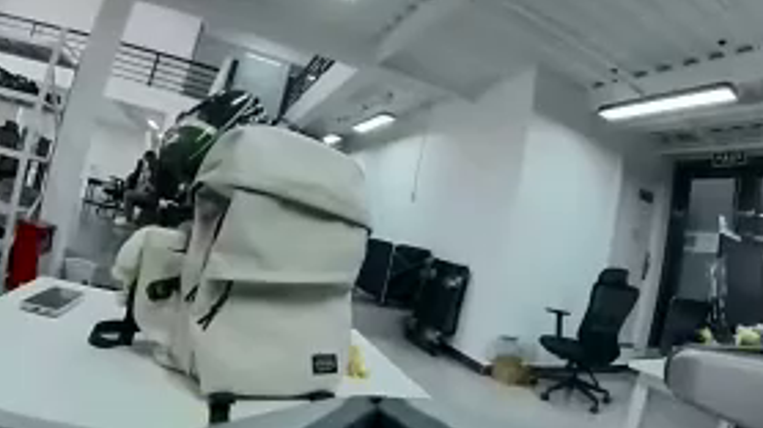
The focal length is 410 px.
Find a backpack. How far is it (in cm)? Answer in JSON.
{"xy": [240, 300], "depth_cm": 57.1}
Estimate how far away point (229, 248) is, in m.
0.565
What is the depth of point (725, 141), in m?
3.783
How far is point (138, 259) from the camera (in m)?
0.604
